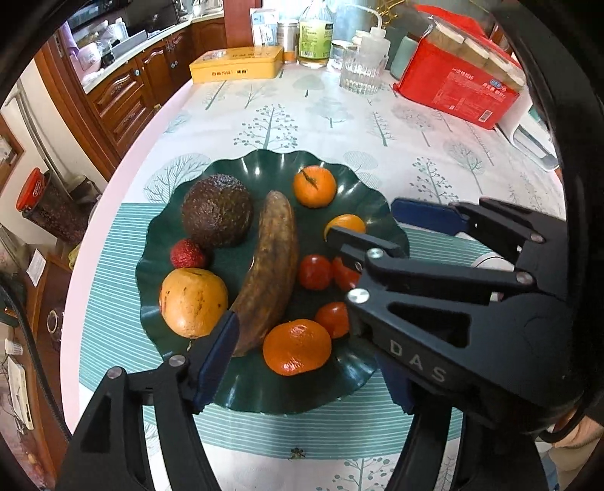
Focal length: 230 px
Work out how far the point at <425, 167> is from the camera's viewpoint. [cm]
27.3
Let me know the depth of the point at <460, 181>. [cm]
27.0
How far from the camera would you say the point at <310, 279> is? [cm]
17.6
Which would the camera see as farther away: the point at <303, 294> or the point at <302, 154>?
point at <302, 154>
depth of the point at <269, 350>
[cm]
14.2
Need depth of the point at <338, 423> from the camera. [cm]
15.5
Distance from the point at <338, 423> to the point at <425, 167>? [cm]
32.2
